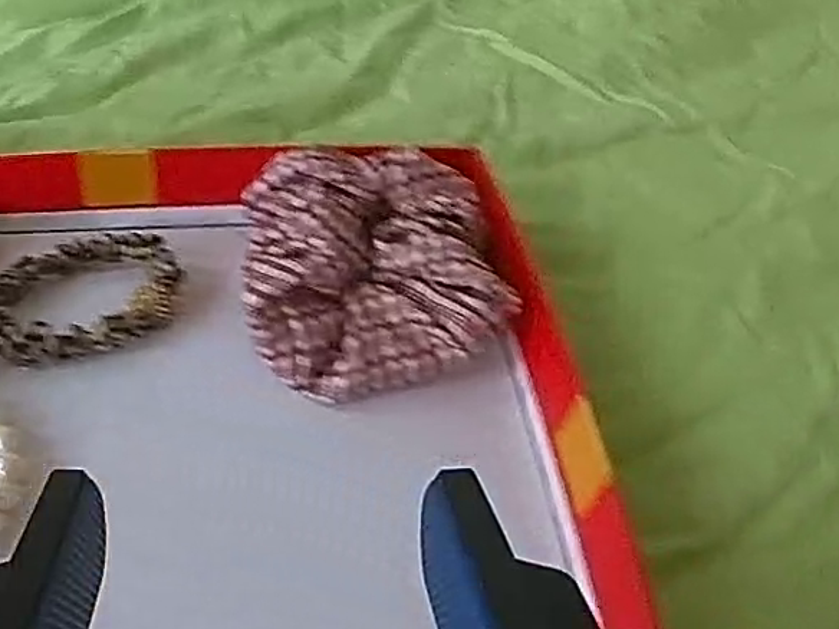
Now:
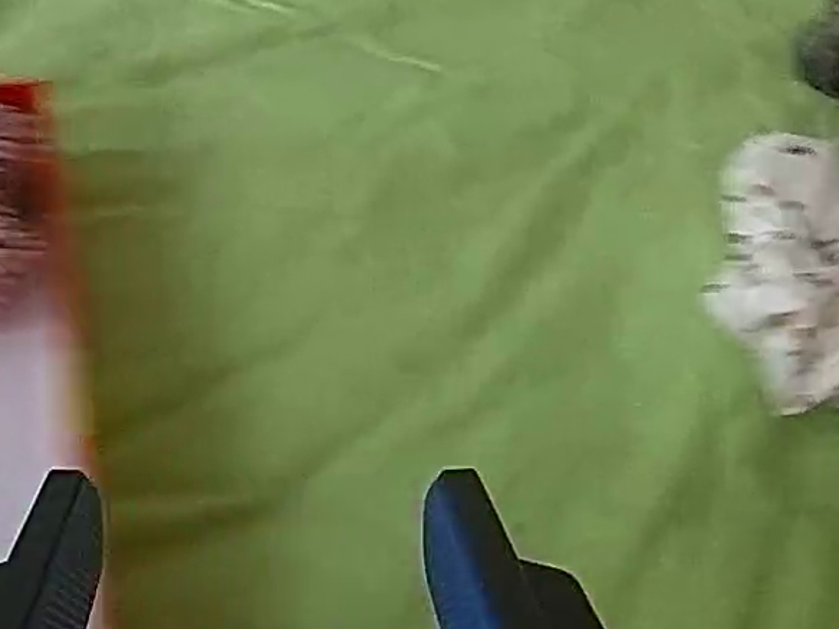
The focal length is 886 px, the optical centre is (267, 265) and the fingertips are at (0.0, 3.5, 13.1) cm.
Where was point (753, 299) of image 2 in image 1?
out of view
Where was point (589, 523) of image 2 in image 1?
out of view
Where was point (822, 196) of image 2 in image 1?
out of view
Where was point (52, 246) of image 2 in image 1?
[526, 303]
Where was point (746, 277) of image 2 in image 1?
out of view
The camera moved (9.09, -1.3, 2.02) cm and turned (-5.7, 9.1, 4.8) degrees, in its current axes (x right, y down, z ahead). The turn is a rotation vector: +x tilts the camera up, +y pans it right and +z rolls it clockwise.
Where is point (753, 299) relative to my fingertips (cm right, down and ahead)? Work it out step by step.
Same point in image 1: out of view, so can't triangulate
Depth ≈ 20.1 cm
Right of the camera ≈ 12.4 cm
Down from the camera ≈ 0.9 cm
From the fingertips = (right, down, depth) − fingertips = (12.4, 0.9, 20.1) − (0.0, 3.5, 13.1) = (12.4, -2.6, 7.0) cm
Between the fingers? no
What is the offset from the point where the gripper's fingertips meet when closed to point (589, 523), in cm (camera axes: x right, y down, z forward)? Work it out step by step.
Same point in image 1: out of view, so can't triangulate
Depth ≈ 19.7 cm
Right of the camera ≈ 7.8 cm
Down from the camera ≈ 6.2 cm
From the fingertips = (right, down, depth) − fingertips = (7.8, 6.2, 19.7) − (0.0, 3.5, 13.1) = (7.8, 2.7, 6.6) cm
Between the fingers? no
